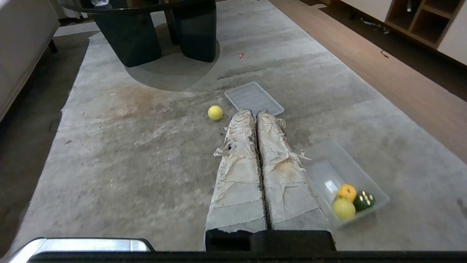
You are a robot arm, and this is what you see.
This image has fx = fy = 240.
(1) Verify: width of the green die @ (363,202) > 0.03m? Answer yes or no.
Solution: Yes.
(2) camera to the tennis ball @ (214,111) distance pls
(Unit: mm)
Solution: 1017mm.
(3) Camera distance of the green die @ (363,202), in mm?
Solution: 704mm.
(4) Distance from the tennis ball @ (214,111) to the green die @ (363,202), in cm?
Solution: 64.2cm.
